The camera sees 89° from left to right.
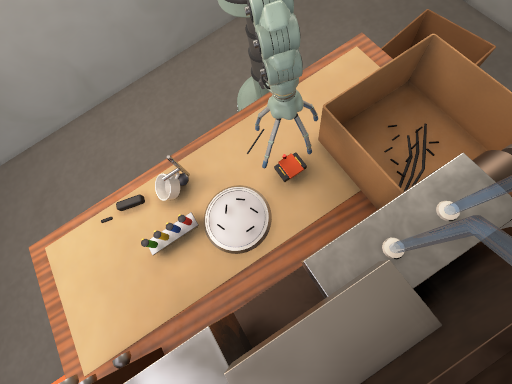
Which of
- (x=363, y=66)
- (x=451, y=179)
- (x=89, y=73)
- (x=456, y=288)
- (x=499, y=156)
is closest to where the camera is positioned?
(x=456, y=288)

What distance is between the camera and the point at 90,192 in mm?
1978

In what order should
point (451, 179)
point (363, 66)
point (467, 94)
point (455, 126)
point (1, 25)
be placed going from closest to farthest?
point (451, 179)
point (467, 94)
point (455, 126)
point (363, 66)
point (1, 25)

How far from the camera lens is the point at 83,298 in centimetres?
98.3

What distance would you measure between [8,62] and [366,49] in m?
2.134

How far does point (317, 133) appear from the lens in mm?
1038

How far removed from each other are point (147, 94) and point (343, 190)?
190.8cm

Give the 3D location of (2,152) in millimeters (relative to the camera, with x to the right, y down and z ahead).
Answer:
(-2043, -318, 2115)

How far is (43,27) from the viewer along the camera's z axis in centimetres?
162.8

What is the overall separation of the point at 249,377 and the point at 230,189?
66.7 cm

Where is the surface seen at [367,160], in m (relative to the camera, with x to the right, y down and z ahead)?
(0.328, -0.093, 0.772)

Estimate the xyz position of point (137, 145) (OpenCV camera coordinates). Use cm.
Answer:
(-92.2, -36.2, 204.1)

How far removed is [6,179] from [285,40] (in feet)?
8.714

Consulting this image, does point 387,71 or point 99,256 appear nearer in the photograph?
point 387,71

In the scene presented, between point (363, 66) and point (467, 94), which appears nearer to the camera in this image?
point (467, 94)

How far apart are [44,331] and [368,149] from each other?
7.276 ft

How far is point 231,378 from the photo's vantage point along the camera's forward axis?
43.1 centimetres

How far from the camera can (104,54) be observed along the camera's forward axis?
194.4 cm

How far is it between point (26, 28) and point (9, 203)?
1302 millimetres

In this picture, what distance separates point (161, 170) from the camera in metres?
1.105

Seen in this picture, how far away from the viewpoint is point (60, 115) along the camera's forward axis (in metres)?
2.131

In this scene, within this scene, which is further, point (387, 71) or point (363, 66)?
point (363, 66)

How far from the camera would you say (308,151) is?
814 millimetres
